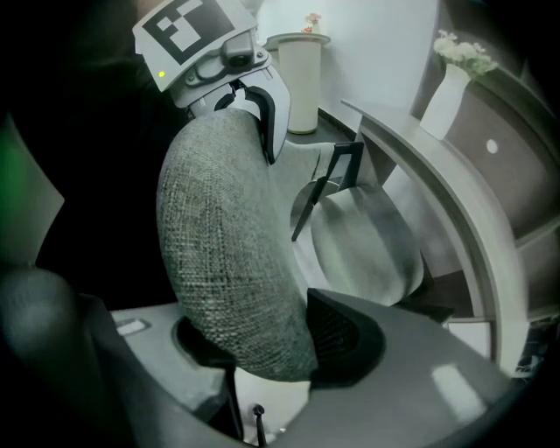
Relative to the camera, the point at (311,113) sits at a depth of 0.892 m.
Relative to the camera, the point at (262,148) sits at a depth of 0.158 m.
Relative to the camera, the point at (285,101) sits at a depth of 0.121 m.
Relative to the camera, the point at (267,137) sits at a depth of 0.144 m.
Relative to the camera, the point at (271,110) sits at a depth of 0.124 m.
